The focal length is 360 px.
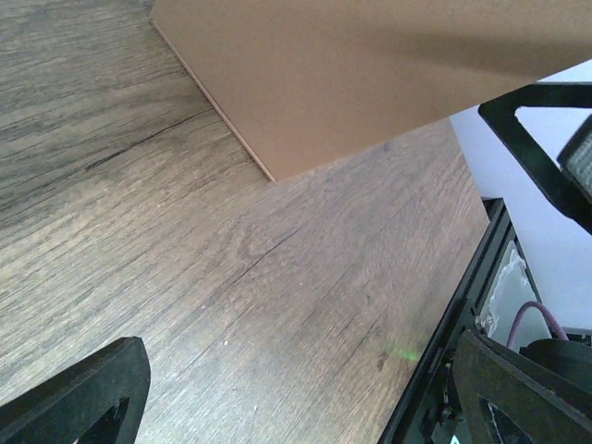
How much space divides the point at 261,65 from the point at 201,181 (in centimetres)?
8.1

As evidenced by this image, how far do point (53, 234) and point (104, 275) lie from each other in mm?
31

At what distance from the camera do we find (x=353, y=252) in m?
0.320

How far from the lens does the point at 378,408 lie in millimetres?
316

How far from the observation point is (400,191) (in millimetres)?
380

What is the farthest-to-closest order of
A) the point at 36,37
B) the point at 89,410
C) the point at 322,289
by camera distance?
the point at 322,289, the point at 36,37, the point at 89,410

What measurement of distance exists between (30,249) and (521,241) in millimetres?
648

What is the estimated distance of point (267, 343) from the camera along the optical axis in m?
0.250

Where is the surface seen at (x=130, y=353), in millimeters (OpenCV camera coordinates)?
(-40, 31, 86)

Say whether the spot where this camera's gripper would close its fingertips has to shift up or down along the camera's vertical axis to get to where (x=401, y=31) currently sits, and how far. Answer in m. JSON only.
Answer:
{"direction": "up", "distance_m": 0.111}

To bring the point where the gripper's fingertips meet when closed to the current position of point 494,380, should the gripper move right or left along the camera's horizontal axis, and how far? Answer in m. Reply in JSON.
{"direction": "right", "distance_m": 0.041}

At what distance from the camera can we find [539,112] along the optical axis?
1.518 ft

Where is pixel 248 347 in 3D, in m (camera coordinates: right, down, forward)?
(-0.034, 0.081, 0.239)

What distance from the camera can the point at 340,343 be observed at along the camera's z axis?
295 mm

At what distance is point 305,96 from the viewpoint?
0.634 ft

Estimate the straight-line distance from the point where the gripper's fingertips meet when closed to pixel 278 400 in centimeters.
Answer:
17.8

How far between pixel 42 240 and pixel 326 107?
0.511ft

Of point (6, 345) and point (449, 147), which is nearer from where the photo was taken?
point (6, 345)

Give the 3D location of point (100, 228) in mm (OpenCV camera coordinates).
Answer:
(-105, 1, 190)

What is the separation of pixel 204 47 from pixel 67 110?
0.270 feet

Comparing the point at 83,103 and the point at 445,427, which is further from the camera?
the point at 445,427

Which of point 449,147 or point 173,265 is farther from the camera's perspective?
point 449,147

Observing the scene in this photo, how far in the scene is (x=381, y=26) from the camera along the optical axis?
0.473 feet

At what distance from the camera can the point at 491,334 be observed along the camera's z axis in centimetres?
46.4

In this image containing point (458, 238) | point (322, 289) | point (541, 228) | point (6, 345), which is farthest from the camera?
point (541, 228)

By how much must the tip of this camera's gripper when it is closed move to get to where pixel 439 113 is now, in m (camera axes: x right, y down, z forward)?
(0.060, -0.083, 0.062)

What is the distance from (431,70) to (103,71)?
174 millimetres
